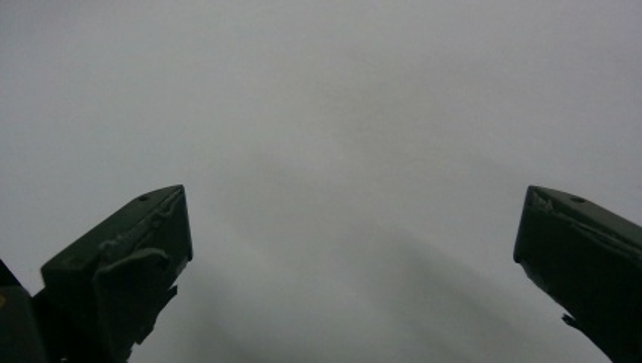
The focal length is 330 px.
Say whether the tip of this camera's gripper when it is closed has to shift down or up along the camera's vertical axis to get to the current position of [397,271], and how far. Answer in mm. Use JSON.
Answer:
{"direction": "down", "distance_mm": 31}

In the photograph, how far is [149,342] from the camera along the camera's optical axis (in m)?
0.141

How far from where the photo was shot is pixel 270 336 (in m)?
0.136

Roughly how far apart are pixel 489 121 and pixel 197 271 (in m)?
0.153

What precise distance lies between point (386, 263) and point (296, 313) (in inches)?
1.71

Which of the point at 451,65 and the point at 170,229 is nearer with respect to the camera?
the point at 170,229

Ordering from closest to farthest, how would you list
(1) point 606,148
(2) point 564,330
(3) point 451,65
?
1. (2) point 564,330
2. (1) point 606,148
3. (3) point 451,65

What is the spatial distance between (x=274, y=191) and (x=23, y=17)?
0.230 m

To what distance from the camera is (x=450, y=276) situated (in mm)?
134

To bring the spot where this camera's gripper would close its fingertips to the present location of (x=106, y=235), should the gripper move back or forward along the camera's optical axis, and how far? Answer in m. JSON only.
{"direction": "back", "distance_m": 0.050}

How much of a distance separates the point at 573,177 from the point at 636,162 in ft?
0.088

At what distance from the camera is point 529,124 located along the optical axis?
0.152 m

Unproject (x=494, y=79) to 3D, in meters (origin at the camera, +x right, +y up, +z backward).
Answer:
(0.087, 0.051, -0.163)

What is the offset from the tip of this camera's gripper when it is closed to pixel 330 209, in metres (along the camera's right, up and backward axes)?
(-0.004, -0.006, -0.038)

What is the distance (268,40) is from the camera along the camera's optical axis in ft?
0.628

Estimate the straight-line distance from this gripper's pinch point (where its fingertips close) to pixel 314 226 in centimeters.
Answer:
4.1

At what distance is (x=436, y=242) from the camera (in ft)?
0.457

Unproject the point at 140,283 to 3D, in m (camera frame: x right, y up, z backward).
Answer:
(-0.036, -0.021, -0.066)

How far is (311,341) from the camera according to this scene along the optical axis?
0.437ft

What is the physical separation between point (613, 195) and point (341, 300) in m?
0.122

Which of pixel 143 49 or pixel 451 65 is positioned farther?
pixel 143 49

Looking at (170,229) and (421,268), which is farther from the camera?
(421,268)

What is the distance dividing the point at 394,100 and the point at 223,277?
118 millimetres

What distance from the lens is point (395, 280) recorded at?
13.6 cm

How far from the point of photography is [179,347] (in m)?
0.139

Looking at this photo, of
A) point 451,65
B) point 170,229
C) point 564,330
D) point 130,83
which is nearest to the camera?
point 170,229

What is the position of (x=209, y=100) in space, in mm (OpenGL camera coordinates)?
(-61, 45, -181)
